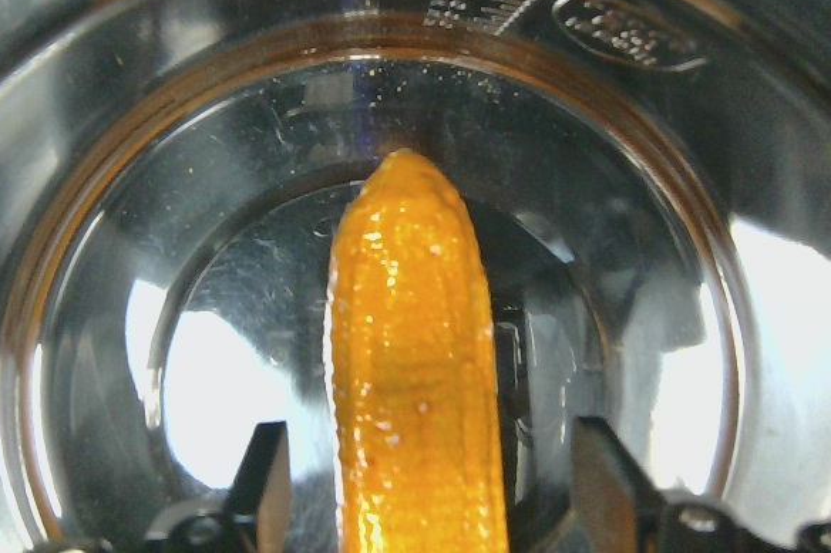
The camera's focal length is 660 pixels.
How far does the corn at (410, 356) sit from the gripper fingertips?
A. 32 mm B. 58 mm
A
